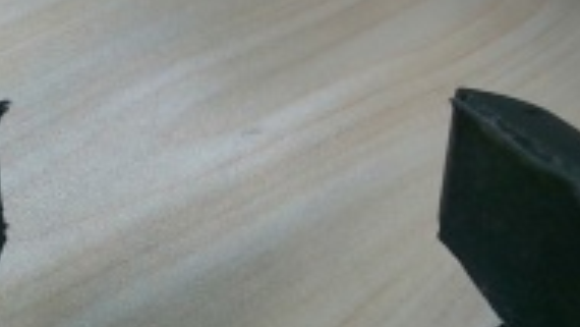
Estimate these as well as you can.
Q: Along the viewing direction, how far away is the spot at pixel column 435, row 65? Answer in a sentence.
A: The depth is 0.165 m.
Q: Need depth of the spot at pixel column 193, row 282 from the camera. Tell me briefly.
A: Maybe 0.130 m.
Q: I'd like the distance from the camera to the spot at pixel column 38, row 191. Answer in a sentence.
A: That's 0.128 m.
